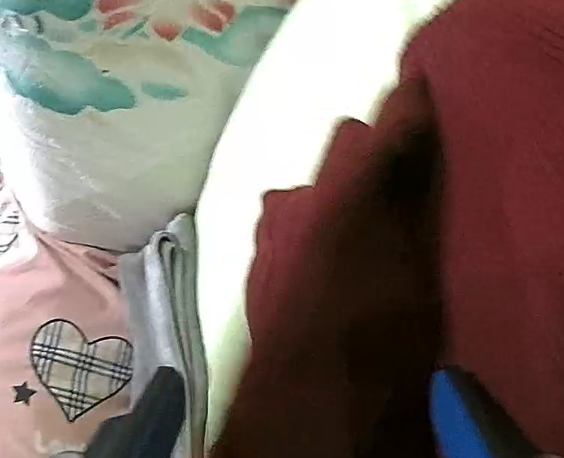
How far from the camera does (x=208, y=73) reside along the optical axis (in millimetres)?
480

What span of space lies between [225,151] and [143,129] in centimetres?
11.2

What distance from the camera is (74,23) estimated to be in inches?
15.97

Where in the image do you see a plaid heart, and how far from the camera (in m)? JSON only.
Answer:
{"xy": [73, 360], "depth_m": 0.773}

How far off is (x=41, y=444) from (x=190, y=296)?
1.282 feet

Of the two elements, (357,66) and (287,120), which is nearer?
(357,66)

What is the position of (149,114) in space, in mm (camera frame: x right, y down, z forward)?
(-162, -140, 534)

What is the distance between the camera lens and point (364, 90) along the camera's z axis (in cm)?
27.3

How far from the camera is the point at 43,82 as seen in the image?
0.473 m

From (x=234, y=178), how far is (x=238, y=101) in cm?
8.8

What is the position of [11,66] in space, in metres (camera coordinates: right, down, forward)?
(-0.320, -0.194, 0.453)

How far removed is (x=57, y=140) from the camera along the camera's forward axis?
56.9 cm

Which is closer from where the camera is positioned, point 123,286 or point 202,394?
point 202,394

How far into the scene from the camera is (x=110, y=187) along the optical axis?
67.0 centimetres

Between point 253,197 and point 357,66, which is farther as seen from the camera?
point 253,197

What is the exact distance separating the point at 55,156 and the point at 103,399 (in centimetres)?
45.4

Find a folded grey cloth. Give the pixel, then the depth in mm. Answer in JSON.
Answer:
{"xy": [170, 301], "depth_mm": 663}

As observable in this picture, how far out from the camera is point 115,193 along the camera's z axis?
26.88 inches

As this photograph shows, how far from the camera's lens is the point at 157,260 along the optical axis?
682 millimetres
